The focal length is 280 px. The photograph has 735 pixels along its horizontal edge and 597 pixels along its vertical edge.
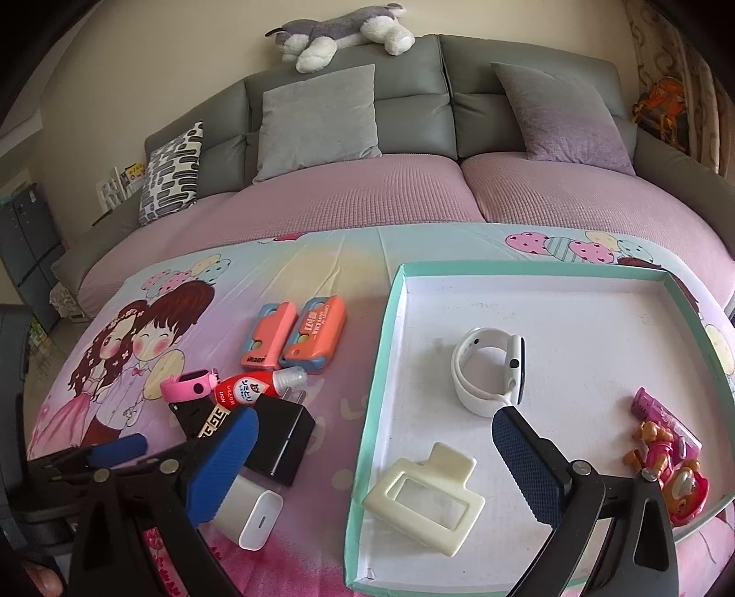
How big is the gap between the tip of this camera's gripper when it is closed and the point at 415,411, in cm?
5.4

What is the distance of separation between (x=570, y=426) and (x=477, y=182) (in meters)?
0.586

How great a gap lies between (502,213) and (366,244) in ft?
0.831

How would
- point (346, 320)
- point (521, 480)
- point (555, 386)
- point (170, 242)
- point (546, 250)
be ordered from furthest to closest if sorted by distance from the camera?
point (170, 242) → point (546, 250) → point (346, 320) → point (555, 386) → point (521, 480)

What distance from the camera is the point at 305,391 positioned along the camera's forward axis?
0.665 feet

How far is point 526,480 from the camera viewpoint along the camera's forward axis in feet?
0.246

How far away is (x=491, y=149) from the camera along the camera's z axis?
705 mm

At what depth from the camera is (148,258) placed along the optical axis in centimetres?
60.2

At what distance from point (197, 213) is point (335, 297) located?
85.7cm

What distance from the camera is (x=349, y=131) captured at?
0.671m

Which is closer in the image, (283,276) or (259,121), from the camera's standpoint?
(283,276)

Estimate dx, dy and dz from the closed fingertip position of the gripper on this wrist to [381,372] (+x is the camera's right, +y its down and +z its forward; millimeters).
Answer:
(5, -8, 39)

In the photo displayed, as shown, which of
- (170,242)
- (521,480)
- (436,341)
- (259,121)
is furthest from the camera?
(259,121)

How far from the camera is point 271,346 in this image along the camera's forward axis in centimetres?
21.7

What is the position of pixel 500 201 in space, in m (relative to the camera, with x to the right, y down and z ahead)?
(0.228, -0.220, 0.434)

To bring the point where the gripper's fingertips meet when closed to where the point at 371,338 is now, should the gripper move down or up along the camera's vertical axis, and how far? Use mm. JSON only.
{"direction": "up", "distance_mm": 26}

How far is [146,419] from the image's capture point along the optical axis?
7.82 inches

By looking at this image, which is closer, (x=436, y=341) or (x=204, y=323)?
(x=436, y=341)

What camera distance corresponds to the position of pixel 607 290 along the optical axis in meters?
0.199

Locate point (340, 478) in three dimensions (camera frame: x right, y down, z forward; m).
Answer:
(-0.019, 0.093, 0.153)

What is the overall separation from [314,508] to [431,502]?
6.8 cm

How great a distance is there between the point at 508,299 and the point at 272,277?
0.256m

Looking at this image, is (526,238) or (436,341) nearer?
(436,341)

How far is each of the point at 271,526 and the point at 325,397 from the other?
100mm

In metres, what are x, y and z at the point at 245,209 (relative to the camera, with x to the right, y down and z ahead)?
(-0.298, -0.270, 0.577)

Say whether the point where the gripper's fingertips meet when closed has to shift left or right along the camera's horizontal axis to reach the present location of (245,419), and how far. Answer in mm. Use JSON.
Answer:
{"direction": "left", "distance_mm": 50}

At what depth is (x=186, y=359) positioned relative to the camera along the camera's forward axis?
24.7cm
